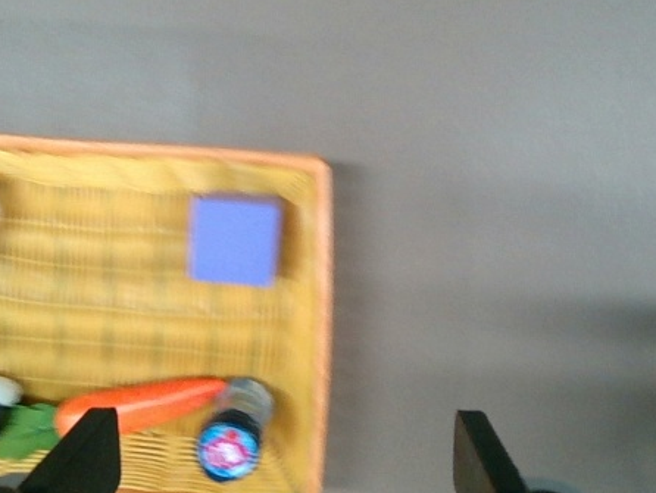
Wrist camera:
[INFO] depth to the tray seen at (315, 342) (centimetres): 42.8
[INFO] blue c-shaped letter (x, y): Not in view
[INFO] small bottle position in the image: (230, 436)
[INFO] carrot (x, y): (136, 402)
